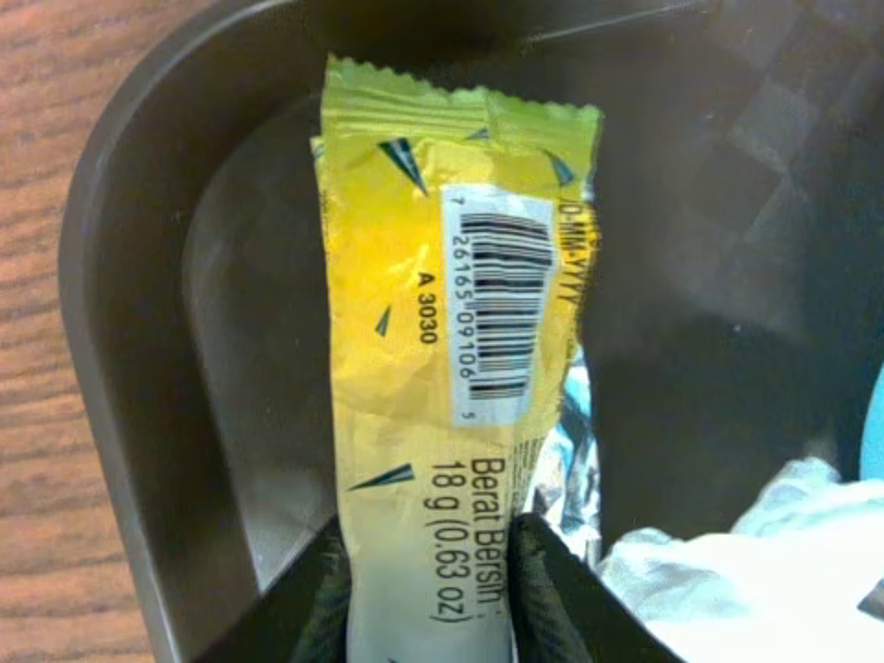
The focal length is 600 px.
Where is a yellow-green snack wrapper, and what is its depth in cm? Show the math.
Pixel: (452, 168)
Edge pixels: (332, 360), (566, 364)
Apparent size = √((566 − 332)² + (364 − 360)²) = 234 px
Actual size ≈ 3.2 cm
Distance from the camera = focal length × actual size ÷ apparent size = 600 × 3.2 ÷ 234 = 8.2 cm
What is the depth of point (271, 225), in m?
0.112
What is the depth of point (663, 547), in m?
0.092
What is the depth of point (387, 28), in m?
0.104
